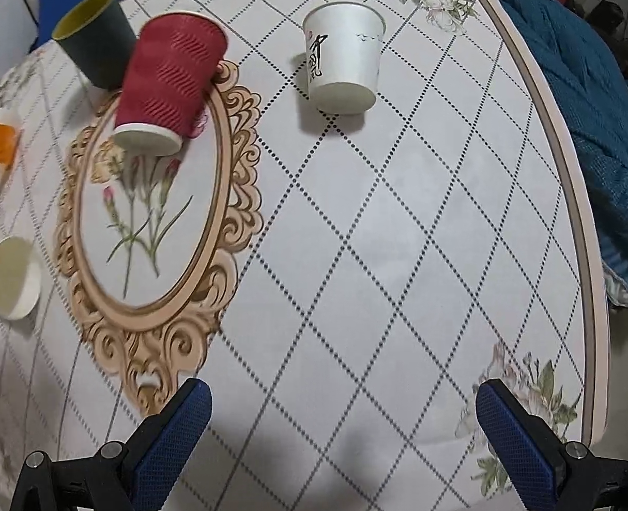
Estimate the distance between the camera and the white printed cup at (343, 58). Give it in centimetres.
20.4

What is the Euclidean distance between the red ribbed cup at (168, 81) and the white printed cup at (343, 58) (centimetres)?
12.9

I'm trying to figure out if the spot at pixel (563, 225) or the red ribbed cup at (168, 81) is closer to the camera. Which?
red ribbed cup at (168, 81)

Tell me which of the spot at pixel (378, 479) and the spot at pixel (480, 208) sits nearer to the lens.
spot at pixel (378, 479)

The spot at pixel (248, 111) is less than 10 cm from camera, true? Write 1 for yes and 0 for no.
0

What's the distance to the spot at pixel (256, 479) from the camera position (centimetres)?
20.0

